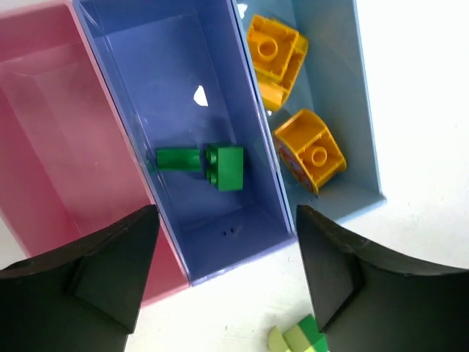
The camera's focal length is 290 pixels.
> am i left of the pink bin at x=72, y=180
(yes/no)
no
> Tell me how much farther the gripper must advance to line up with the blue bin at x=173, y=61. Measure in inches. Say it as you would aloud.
five inches
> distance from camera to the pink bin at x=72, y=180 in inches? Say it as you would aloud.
eight inches
